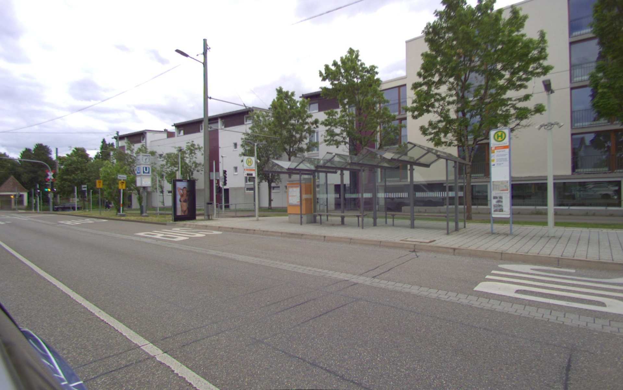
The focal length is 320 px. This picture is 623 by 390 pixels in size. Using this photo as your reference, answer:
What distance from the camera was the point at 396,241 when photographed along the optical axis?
8945 mm

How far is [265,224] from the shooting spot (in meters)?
15.0

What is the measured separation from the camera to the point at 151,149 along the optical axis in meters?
46.7

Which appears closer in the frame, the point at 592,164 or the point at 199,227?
the point at 199,227

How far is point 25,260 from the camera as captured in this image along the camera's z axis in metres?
8.22

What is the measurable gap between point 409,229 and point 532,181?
44.3 feet

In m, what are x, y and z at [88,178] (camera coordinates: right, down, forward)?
(-36.00, -2.52, 53.36)

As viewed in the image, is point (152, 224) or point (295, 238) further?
point (152, 224)

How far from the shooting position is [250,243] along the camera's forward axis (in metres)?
10.7

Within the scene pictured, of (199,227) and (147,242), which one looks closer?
(147,242)

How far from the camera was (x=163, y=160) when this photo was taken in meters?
45.2

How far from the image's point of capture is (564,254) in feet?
21.9

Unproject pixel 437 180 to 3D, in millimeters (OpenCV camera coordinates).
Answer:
(10021, -986, 24764)

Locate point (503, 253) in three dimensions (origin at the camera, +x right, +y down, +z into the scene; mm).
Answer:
(4315, 1258, 7113)

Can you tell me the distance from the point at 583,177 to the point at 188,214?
2278 centimetres

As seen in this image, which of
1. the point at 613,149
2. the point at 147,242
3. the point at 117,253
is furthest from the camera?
the point at 613,149

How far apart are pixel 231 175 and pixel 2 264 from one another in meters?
30.2

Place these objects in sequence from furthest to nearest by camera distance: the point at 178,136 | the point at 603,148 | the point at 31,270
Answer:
the point at 178,136 > the point at 603,148 > the point at 31,270

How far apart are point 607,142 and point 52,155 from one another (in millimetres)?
81626

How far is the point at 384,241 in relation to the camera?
29.8ft

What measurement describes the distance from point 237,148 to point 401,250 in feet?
102

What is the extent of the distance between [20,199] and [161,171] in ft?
151

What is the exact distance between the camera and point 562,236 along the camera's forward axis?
894cm
